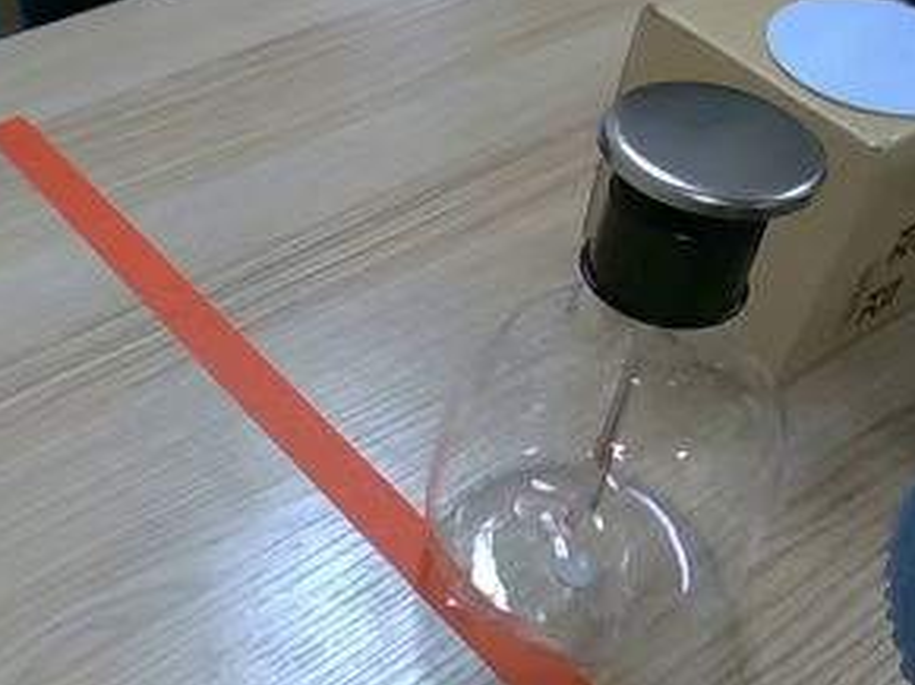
[request] hey, quick one: which side does the cap seen at (705, 159) need to scoot toward to be centred horizontally in the picture? Format: JSON
[reply] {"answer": "left"}
[request] Is the cap seen at (705, 159) narrow enough to fit between fingers that open to 20 mm? Format: JSON
[reply] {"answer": false}
